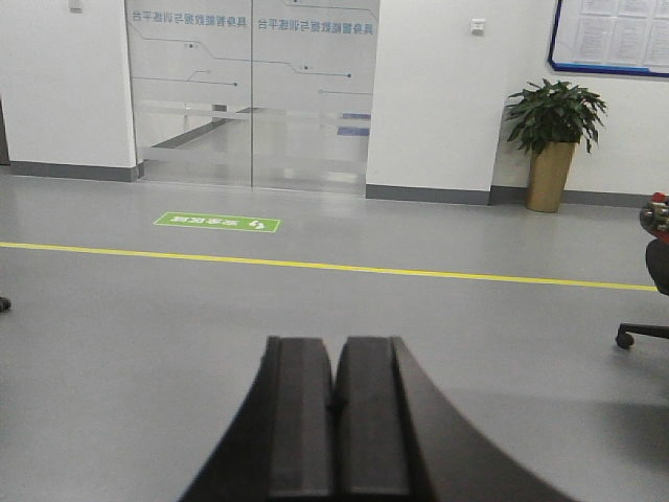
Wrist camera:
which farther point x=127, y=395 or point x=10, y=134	point x=10, y=134
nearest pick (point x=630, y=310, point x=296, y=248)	point x=630, y=310
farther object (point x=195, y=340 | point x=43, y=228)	point x=43, y=228
